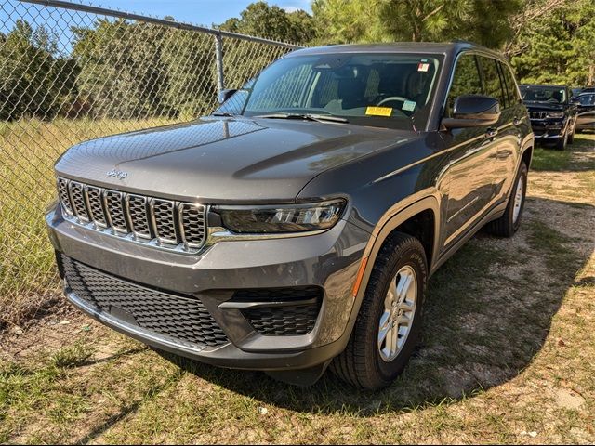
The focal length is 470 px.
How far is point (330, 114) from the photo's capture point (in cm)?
307

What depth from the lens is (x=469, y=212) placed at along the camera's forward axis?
3443mm

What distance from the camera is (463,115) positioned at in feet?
9.33

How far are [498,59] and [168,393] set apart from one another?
13.3ft

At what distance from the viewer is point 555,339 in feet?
10.0

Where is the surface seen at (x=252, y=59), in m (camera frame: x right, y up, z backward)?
(-0.67, 2.41, -6.89)

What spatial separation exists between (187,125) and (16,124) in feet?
5.51

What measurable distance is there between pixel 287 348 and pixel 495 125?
2841 mm

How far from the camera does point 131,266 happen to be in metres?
2.07

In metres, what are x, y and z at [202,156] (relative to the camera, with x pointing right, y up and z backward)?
(-0.44, 0.31, -2.17)

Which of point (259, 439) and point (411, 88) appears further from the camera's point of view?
point (411, 88)

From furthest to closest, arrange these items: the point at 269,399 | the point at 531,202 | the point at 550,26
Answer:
the point at 550,26
the point at 531,202
the point at 269,399

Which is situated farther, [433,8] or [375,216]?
[433,8]

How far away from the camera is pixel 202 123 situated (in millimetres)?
3129

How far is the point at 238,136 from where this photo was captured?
259 cm

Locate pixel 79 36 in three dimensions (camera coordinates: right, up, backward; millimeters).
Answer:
(-1956, 1672, -4180)

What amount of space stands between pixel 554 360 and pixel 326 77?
2.38m

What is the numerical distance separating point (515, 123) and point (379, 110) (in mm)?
2225

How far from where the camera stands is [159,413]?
2.34 meters

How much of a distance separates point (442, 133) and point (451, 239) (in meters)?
0.76

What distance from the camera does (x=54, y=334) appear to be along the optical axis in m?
3.14

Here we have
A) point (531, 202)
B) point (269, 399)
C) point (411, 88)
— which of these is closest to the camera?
point (269, 399)

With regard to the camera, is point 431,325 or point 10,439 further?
point 431,325
